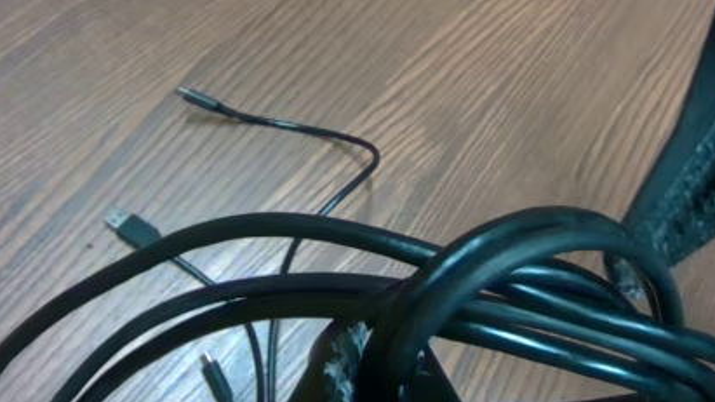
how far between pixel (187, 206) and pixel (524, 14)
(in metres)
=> Roughly 0.35 m in a straight line.
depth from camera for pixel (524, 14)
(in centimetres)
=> Approximately 52 cm.
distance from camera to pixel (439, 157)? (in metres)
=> Maybe 0.44 m.
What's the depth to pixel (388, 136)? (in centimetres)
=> About 44 cm from the camera.
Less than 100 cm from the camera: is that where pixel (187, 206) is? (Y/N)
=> Y
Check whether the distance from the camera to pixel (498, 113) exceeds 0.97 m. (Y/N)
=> N
